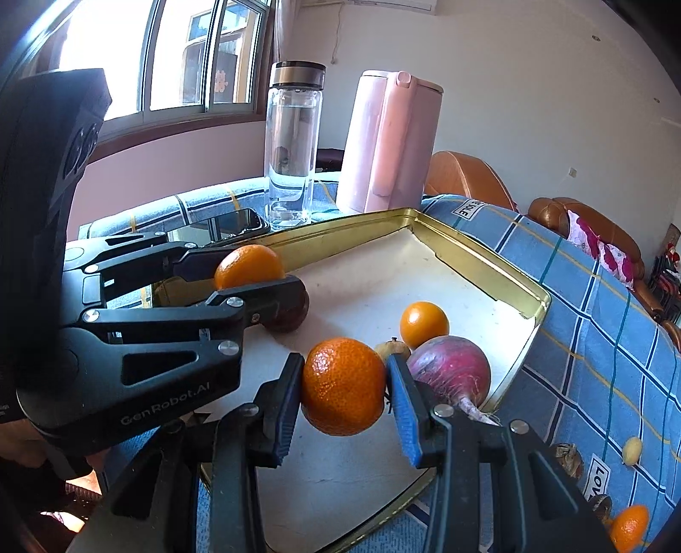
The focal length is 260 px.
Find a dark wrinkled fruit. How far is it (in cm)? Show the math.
Pixel: (289, 319)
Opposite edges: (272, 331), (309, 303)
Apparent span = √((309 - 272)² + (331 - 303)²) = 46 px
Actual span ≈ 3.3 cm
Depth = focal length × actual span / apparent span = 260 × 3.3 / 46 = 18.7 cm
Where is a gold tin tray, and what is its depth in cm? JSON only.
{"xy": [301, 246], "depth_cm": 23.1}
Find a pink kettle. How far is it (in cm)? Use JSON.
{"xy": [396, 112], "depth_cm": 22.6}
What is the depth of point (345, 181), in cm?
36.9
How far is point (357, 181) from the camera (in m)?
0.348
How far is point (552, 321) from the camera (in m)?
0.237
